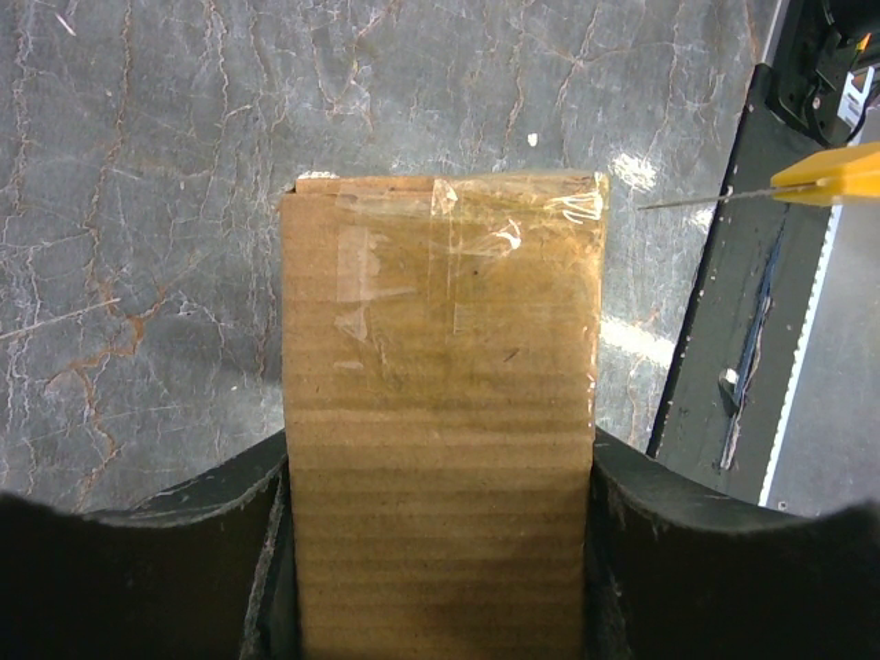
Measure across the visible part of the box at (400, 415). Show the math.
Physical span ≈ 4.9 cm
Endpoints: (286, 416), (593, 415)
Span in pixels = √((593 - 286)² + (416 - 415)²) = 307 px
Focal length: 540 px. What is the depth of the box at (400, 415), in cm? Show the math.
Distance from the camera = focal length × physical span / span in pixels = 540 × 4.9 / 307 = 8.6 cm
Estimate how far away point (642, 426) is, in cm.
34.4
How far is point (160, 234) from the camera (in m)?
0.22
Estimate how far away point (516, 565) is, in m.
0.09
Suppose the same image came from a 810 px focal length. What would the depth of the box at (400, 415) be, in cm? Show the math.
Distance from the camera = focal length × physical span / span in pixels = 810 × 4.9 / 307 = 12.9 cm
